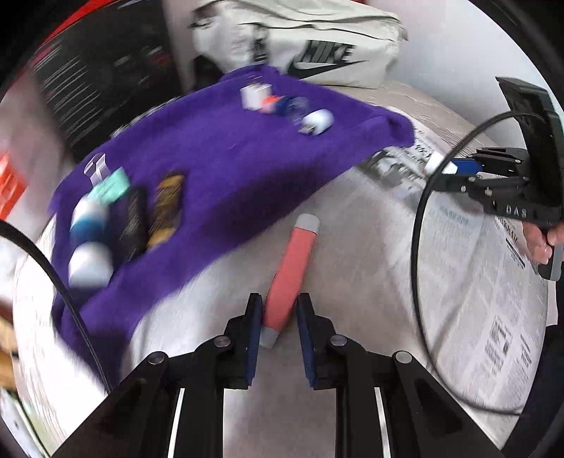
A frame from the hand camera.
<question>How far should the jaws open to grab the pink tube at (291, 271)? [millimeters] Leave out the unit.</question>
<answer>17</answer>
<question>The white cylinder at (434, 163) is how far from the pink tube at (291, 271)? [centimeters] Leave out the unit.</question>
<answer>17.8</answer>
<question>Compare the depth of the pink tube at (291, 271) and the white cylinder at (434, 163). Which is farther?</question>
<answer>white cylinder</answer>
